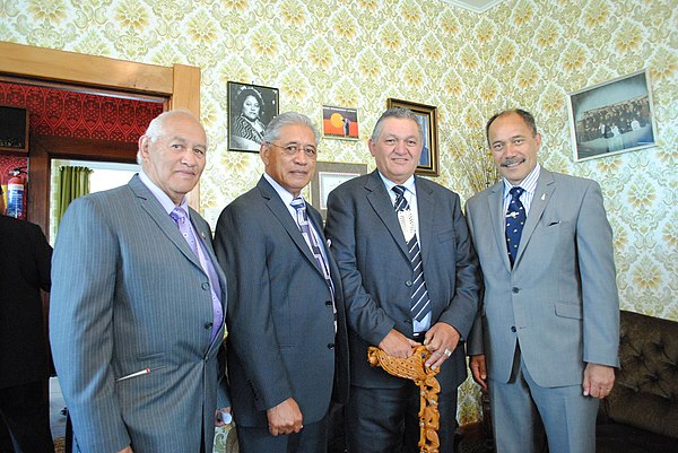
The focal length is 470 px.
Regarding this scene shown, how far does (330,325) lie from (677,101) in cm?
219

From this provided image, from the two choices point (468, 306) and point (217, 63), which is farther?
point (217, 63)

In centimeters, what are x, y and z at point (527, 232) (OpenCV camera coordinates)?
(71, 2, 178)

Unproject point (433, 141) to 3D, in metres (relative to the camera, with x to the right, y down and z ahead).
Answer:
(0.66, -0.59, 3.29)

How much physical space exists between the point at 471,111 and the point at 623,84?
1.03 meters

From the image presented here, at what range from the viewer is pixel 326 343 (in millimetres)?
1614

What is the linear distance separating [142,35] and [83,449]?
201 cm

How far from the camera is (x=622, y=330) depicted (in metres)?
2.33

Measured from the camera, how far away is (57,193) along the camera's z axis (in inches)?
243

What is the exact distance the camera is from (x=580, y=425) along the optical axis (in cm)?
167

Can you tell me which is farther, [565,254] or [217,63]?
[217,63]

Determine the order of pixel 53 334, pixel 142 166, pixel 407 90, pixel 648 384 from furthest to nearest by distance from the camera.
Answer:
pixel 407 90 → pixel 648 384 → pixel 142 166 → pixel 53 334

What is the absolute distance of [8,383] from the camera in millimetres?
2463

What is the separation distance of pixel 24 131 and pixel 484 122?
4006 millimetres

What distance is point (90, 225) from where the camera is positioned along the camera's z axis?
1.19 metres

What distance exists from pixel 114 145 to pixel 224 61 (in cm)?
256

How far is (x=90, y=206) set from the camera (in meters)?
1.22

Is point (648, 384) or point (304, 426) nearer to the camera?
point (304, 426)

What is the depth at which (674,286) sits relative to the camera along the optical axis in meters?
2.46

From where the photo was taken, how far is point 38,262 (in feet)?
8.56

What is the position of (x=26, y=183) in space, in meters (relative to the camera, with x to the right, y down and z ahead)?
(-3.02, -0.41, 4.54)

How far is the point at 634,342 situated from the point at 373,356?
1.42 m

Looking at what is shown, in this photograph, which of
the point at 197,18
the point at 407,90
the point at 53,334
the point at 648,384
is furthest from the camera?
the point at 407,90
